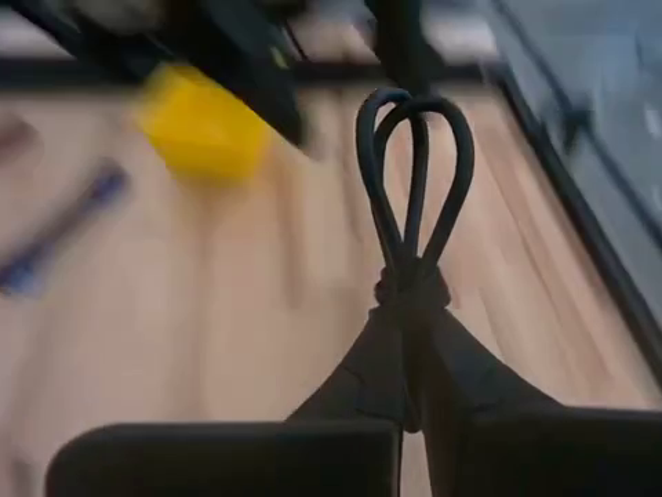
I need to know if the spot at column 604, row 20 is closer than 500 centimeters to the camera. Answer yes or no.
yes
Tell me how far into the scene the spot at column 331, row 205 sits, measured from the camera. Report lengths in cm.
About 48.5 centimeters from the camera.
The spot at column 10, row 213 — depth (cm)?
It's about 46.3 centimeters away.
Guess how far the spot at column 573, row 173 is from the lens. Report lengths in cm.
I'd say 51.2 centimeters.
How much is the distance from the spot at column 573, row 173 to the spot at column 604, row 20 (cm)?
Approximately 294.0 centimeters.
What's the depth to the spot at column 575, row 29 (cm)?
The depth is 259.1 centimeters.
